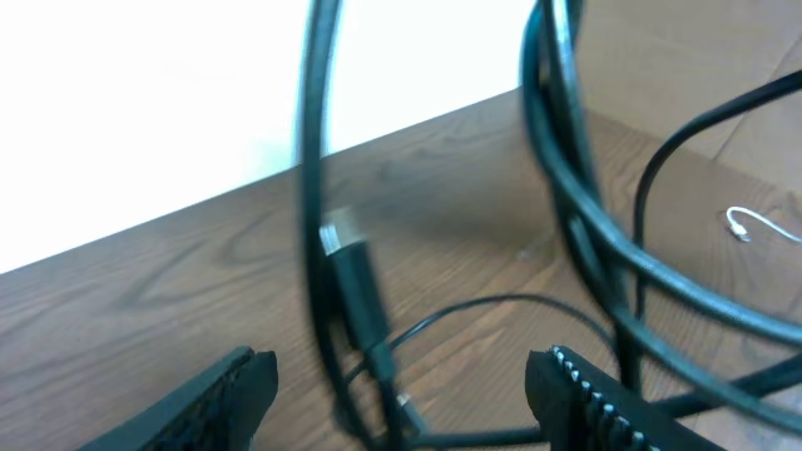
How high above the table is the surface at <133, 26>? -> 19.5 centimetres
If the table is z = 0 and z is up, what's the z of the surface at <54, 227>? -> 2.9 centimetres
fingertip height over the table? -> 22.7 centimetres
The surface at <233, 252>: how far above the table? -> 0.0 centimetres
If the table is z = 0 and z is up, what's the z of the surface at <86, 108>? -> 13.4 centimetres
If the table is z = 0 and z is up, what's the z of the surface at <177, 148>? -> 7.4 centimetres
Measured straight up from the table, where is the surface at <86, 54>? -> 17.7 centimetres
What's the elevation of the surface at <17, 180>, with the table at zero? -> 8.4 centimetres
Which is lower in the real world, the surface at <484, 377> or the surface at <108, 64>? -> the surface at <484, 377>
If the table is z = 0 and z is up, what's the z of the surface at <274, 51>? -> 15.7 centimetres
